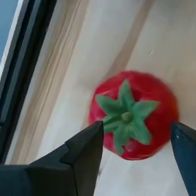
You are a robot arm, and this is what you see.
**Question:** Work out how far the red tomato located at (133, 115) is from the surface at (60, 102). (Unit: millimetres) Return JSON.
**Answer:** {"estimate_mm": 107}

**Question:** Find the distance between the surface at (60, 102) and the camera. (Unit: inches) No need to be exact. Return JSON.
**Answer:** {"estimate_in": 8}

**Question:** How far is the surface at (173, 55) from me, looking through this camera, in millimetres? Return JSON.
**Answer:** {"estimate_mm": 152}

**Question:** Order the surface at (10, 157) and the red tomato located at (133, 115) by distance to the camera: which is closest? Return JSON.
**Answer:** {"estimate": "red tomato located at (133, 115)"}

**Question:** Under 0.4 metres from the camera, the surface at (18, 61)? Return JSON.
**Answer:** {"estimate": true}

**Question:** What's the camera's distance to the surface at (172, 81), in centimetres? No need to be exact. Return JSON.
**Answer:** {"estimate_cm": 15}

